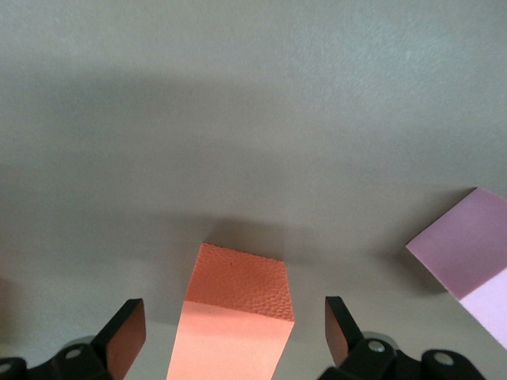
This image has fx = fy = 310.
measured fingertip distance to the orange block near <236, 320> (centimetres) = 0.9
